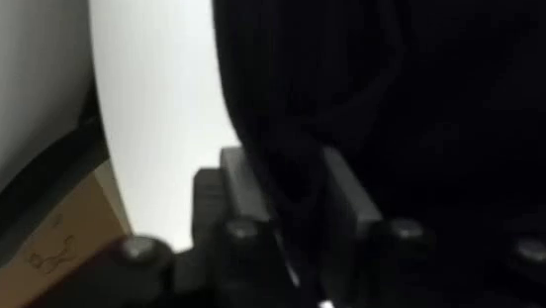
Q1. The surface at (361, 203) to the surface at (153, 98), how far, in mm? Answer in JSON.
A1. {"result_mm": 306}

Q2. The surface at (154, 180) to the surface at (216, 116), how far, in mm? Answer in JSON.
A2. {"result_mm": 72}

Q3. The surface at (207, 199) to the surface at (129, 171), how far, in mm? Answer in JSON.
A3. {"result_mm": 326}

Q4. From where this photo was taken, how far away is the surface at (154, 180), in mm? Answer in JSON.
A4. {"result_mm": 470}

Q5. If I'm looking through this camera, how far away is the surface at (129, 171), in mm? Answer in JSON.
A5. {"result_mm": 475}

